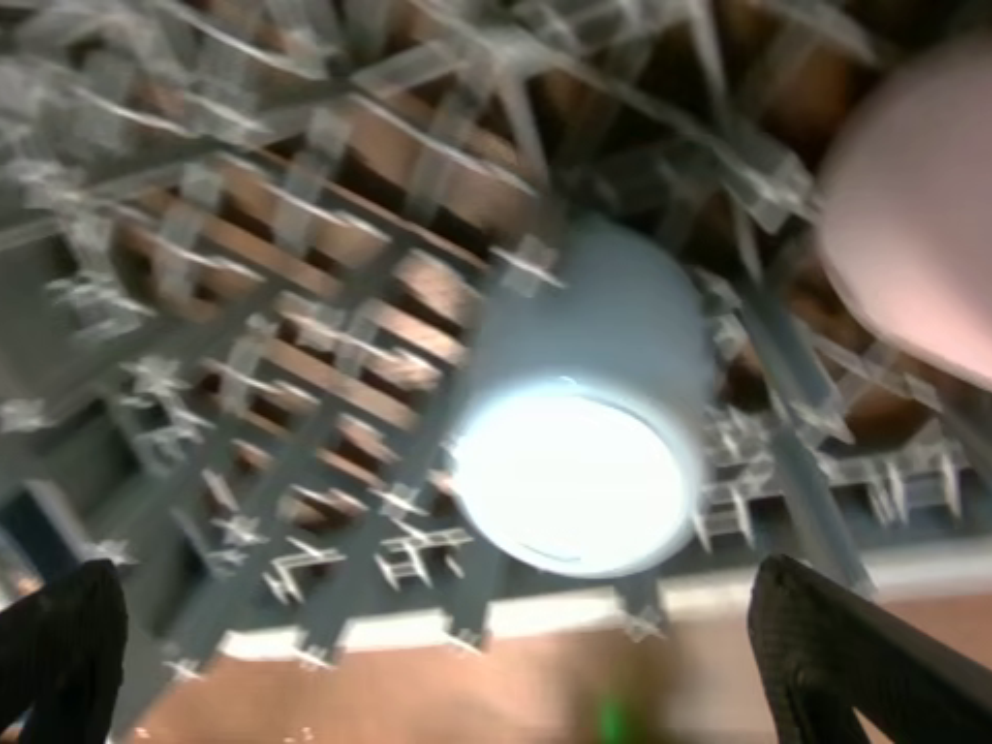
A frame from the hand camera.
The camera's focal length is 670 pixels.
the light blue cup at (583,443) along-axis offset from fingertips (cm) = 5.4
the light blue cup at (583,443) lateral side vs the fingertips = right
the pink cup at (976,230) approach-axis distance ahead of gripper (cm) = 4.5
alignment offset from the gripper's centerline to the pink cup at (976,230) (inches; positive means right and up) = 3.7, 1.8
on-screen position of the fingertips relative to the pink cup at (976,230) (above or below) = below
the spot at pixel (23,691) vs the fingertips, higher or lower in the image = lower
